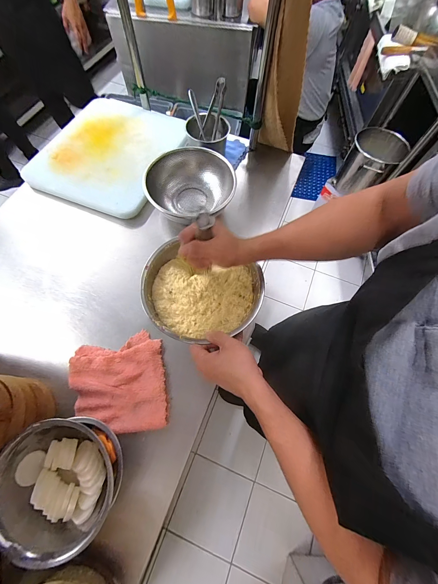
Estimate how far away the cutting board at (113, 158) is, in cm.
69.3
